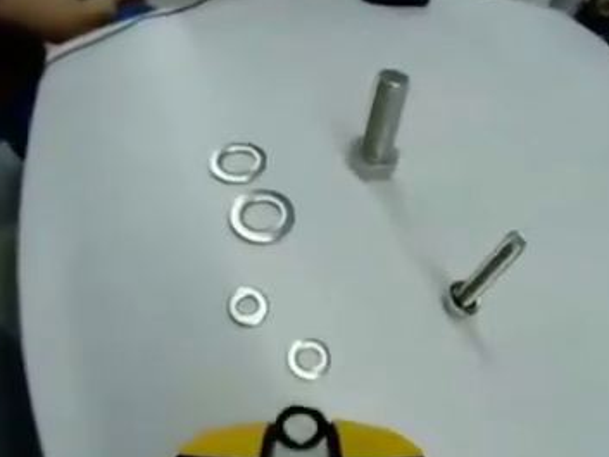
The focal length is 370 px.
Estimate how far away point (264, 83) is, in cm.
27.5
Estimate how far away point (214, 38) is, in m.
0.326
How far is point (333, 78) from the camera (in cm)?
28.2
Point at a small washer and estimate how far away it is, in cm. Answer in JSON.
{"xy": [254, 152], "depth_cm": 23.0}
